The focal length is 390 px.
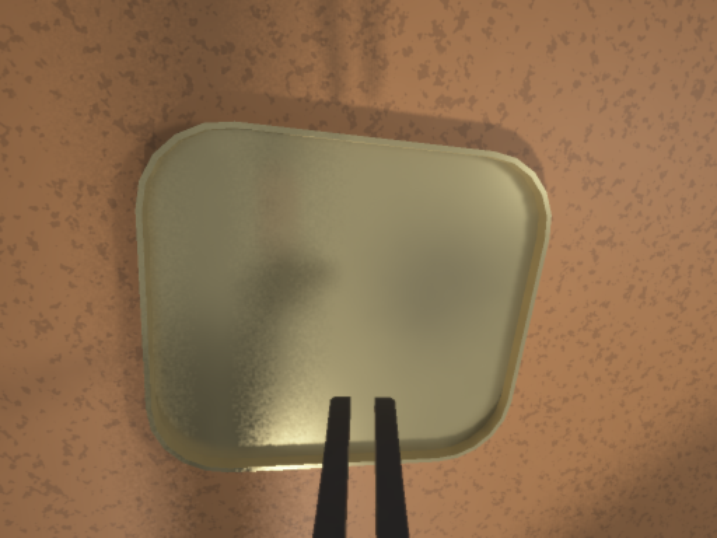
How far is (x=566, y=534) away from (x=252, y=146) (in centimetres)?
34.2

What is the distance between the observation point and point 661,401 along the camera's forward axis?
0.885 feet

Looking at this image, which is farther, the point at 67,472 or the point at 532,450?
the point at 532,450

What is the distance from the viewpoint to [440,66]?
0.184 metres

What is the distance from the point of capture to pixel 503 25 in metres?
0.183

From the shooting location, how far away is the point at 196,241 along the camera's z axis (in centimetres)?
18.4

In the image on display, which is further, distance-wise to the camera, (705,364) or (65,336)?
(705,364)

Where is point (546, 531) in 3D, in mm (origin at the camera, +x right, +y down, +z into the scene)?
(137, 191, 287)

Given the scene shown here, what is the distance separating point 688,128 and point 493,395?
0.605 ft

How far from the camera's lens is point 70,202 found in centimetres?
17.3

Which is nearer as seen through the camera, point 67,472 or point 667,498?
point 67,472

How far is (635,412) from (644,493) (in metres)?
0.079

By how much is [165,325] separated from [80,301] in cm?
3.9

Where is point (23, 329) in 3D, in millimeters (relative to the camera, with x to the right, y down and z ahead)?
(-157, 29, 184)

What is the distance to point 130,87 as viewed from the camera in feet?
0.540

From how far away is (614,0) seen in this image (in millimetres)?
189

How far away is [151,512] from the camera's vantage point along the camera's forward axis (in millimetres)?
224
